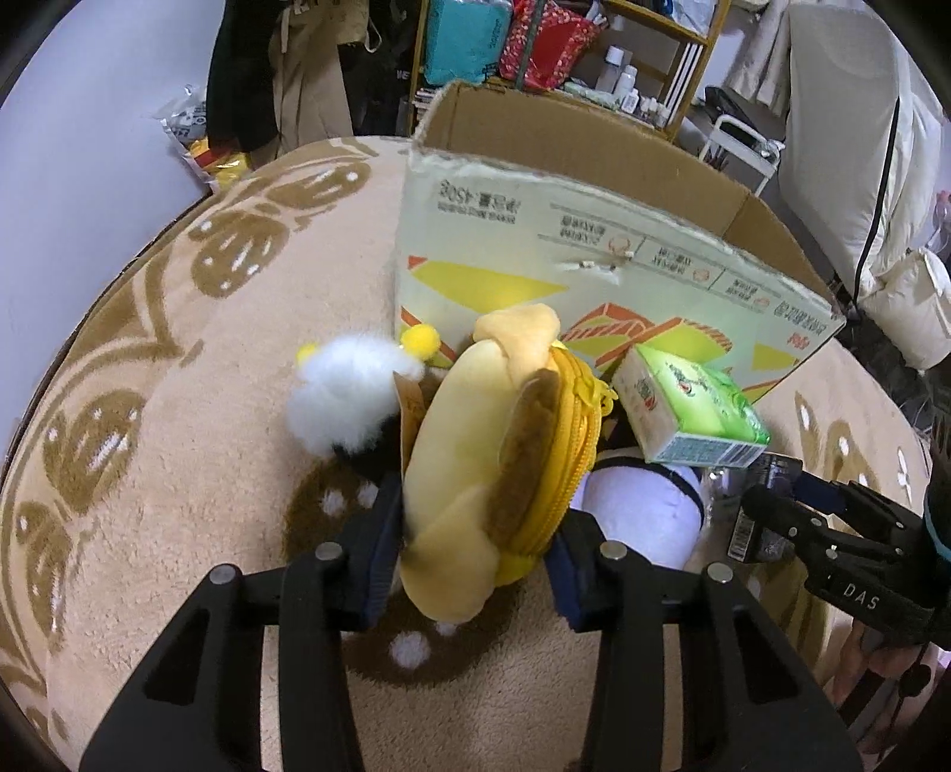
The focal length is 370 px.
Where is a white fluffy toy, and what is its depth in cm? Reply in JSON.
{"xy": [345, 398], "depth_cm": 12.6}
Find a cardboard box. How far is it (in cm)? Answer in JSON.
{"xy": [533, 199], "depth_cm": 10.1}
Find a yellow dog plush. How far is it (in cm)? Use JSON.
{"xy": [503, 451], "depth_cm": 8.8}
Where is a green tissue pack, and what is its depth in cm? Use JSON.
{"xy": [688, 414], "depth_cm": 12.3}
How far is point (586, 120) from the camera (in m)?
0.18
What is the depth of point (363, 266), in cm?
22.5
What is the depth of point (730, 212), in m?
0.21
